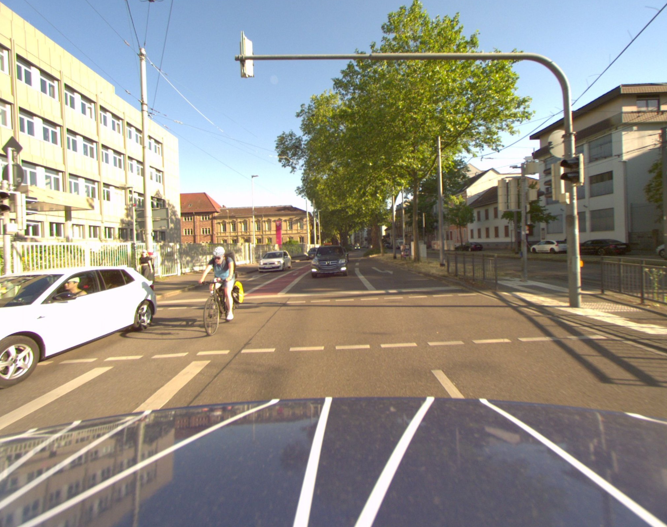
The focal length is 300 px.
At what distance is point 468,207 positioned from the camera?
52024 millimetres

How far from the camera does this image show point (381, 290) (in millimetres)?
10700

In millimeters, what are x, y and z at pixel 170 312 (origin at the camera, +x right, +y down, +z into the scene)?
(-4819, 1424, 8852)

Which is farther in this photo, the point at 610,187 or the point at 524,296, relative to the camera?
the point at 610,187

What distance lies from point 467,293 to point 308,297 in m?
4.95

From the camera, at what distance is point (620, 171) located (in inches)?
1146

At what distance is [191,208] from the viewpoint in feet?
250

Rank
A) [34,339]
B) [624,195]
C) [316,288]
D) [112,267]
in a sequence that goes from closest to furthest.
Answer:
1. [34,339]
2. [316,288]
3. [112,267]
4. [624,195]

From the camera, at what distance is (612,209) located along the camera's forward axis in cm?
3032

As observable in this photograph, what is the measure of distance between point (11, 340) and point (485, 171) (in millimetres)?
69217

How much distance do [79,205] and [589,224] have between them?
46.8 metres

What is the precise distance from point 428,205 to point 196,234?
58881 millimetres

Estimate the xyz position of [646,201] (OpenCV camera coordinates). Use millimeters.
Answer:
(29941, -5964, 29120)

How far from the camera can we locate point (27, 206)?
6648mm

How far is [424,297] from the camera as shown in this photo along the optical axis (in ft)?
29.6

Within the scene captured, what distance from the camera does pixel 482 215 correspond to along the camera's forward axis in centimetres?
5496

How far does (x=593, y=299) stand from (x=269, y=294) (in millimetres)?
9512

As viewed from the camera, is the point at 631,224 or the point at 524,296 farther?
the point at 631,224

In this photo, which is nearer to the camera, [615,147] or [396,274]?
[396,274]

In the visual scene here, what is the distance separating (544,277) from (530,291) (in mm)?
4936

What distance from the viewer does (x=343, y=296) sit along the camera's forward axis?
9.88 meters

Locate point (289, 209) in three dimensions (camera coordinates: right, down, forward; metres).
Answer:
(-11.88, -14.16, 78.59)

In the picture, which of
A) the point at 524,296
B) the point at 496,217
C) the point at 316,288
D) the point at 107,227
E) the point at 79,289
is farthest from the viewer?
the point at 496,217
